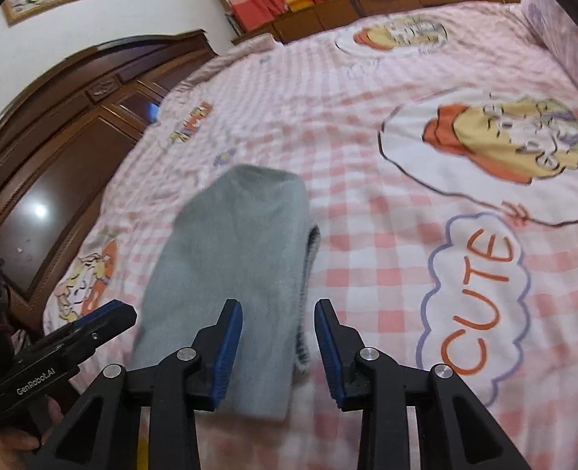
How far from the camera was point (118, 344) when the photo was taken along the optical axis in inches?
8.97

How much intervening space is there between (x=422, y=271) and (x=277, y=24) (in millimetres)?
2352

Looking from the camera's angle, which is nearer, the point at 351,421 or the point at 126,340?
the point at 351,421

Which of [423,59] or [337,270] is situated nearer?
[337,270]

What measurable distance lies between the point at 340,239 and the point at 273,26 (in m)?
2.313

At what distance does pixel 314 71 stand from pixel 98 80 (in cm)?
93.0

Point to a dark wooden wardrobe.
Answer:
(56, 162)

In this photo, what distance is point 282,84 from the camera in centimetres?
61.6

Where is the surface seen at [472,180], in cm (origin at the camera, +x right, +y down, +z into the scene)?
(16.3, -5.0, 17.8)

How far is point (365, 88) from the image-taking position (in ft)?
1.289

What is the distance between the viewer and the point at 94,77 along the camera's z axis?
2.252 ft

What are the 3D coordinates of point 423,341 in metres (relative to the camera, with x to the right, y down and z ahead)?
(0.079, 0.061, 0.123)

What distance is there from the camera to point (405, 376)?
69 mm

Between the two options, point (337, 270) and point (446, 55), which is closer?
point (337, 270)

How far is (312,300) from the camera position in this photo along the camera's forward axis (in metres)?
0.174

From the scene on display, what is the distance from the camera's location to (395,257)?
17.0cm

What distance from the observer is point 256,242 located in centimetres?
18.8

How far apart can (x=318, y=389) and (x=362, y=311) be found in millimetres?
57
